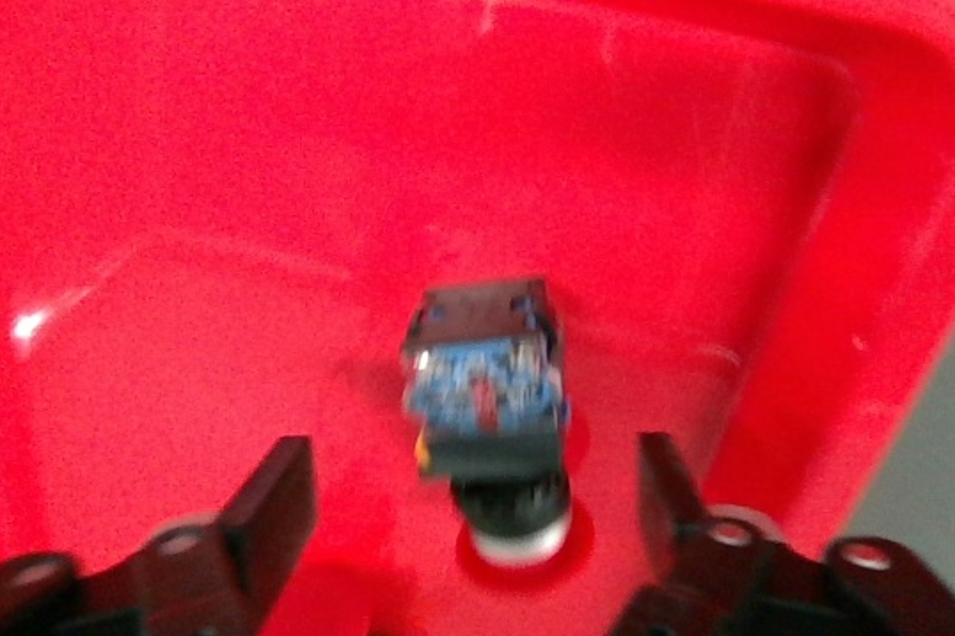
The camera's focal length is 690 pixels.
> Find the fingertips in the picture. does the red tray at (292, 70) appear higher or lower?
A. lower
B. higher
B
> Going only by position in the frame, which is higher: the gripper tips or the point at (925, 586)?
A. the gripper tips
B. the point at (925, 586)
A
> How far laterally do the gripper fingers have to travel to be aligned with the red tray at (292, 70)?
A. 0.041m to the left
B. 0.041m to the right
A
